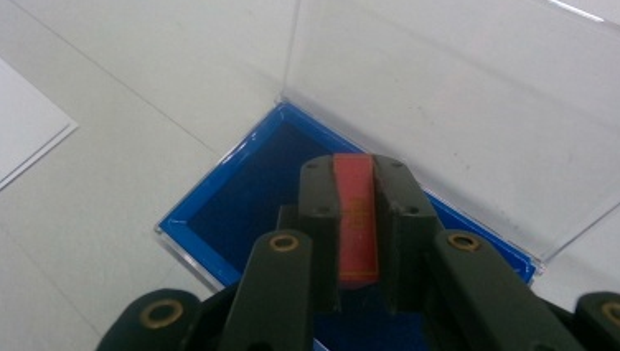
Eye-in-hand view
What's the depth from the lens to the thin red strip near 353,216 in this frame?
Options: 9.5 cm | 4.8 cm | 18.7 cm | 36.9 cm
9.5 cm
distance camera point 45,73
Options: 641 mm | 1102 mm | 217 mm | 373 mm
217 mm
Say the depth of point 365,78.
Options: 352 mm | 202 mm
202 mm
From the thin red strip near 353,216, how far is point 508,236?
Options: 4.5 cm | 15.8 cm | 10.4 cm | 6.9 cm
10.4 cm
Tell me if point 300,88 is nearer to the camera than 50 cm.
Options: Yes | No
Yes
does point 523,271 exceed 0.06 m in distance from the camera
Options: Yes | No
Yes
